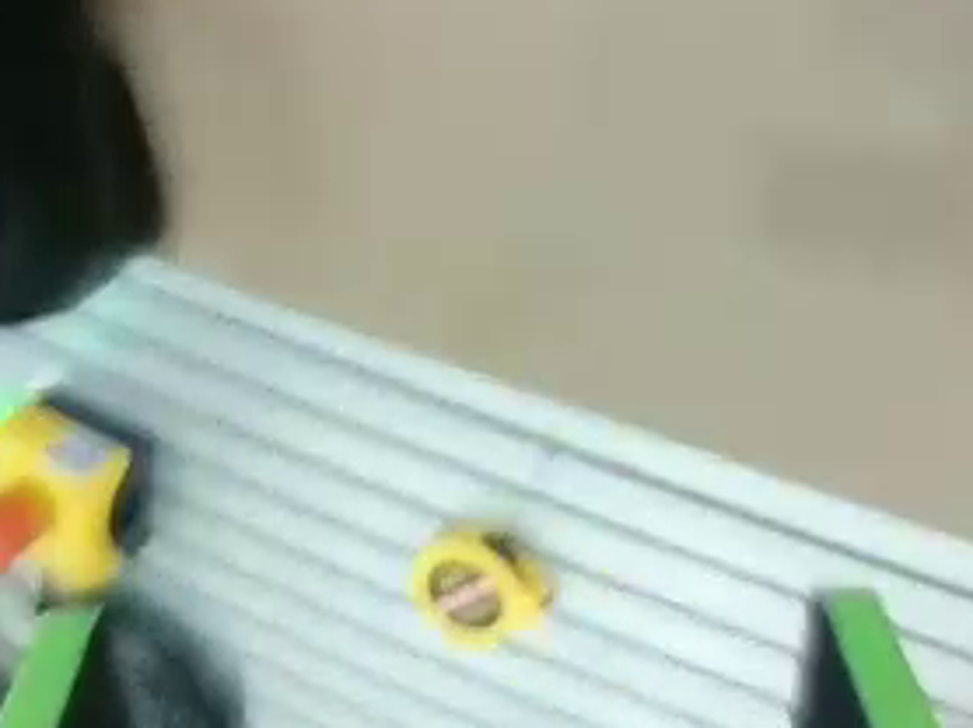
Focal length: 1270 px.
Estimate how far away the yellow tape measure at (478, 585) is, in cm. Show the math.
Actual size ≈ 5.7 cm
Opposite edges: (439, 540), (519, 632)
Apparent size = √((519 - 439)² + (632 - 540)²) = 122 px
Distance from the camera = focal length × actual size / apparent size = 1270 × 5.7 / 122 = 59.3 cm
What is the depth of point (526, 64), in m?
0.353
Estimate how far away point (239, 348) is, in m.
0.624
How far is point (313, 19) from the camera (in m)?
0.380
